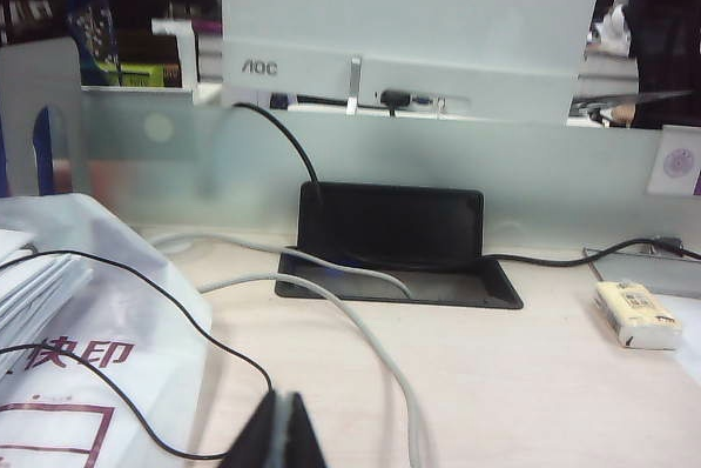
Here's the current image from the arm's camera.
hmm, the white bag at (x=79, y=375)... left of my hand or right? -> Left.
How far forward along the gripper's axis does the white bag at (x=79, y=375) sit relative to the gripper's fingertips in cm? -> 20.6 centimetres.
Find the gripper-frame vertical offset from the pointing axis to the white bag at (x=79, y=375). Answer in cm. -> 22.6 centimetres down.
